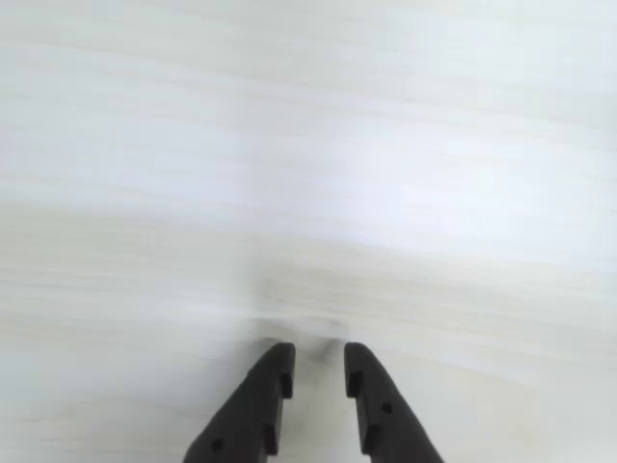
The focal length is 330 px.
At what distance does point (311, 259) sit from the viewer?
0.124m

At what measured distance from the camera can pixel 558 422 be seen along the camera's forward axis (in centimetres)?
12.8

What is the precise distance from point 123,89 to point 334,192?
0.277 ft

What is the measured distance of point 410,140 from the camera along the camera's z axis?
4.87 inches

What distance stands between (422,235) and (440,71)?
6.1 centimetres

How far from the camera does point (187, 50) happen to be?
0.397ft

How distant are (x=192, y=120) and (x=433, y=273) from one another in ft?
0.345

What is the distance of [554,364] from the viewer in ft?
0.417

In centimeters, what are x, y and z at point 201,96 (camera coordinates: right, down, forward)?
(-2.9, -5.7, 12.1)

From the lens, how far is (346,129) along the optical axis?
0.404 ft

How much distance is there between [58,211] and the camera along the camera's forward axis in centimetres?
12.1

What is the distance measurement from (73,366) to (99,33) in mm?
121

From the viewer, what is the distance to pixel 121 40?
12.1 cm

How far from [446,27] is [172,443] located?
0.605 feet

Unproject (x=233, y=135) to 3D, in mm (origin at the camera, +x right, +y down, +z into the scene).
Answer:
(-17, -43, 122)

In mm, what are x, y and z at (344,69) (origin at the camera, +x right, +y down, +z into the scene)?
(23, -67, 123)

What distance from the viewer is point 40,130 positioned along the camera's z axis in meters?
0.120
